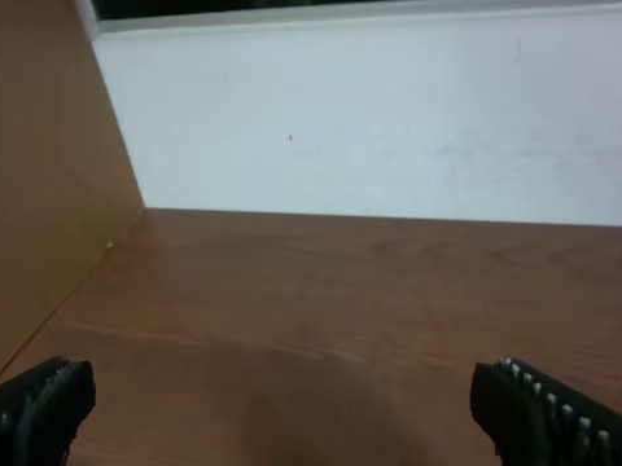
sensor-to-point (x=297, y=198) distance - 858mm.
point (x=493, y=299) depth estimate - 657mm.
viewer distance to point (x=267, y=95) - 745mm.
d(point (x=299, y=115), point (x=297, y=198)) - 173mm.
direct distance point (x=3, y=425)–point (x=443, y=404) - 530mm.
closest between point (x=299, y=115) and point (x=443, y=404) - Point (x=443, y=404).
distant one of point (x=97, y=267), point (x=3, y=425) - Point (x=97, y=267).
